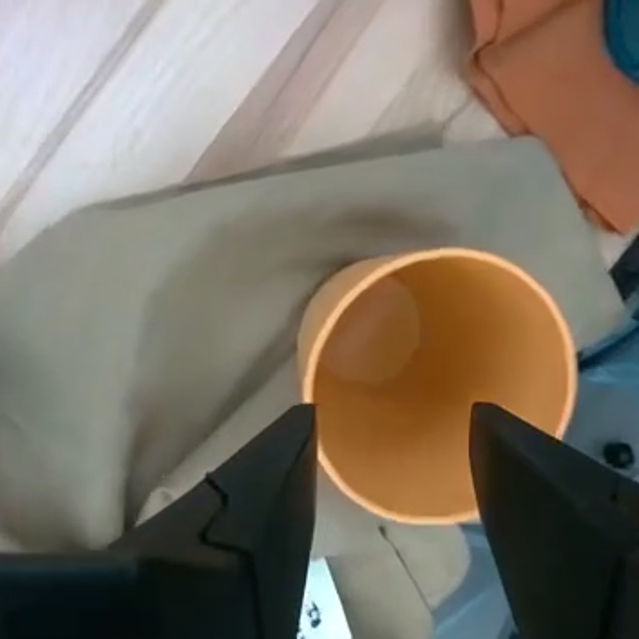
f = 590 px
### If the robot shifts sideways to the camera's left, does it go toward or away from the orange cup @ (438,379)?
Away from.

### Facing the same way as the lens, would the tan cloth @ (138,310) be off to your right or left?
Left.

